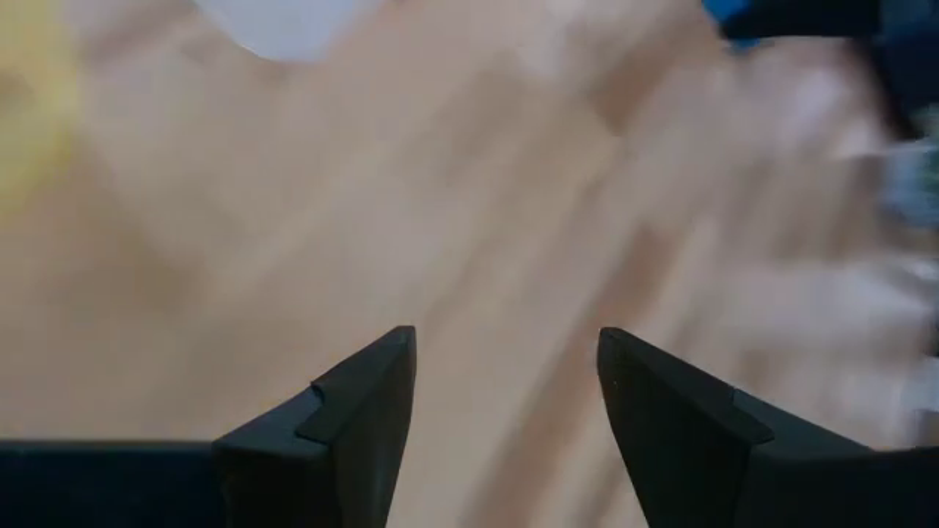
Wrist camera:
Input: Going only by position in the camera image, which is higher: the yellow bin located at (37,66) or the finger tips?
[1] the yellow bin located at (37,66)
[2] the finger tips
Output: 1
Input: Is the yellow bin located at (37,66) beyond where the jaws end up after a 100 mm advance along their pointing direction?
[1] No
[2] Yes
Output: 1
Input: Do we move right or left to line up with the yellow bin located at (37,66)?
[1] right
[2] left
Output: 2
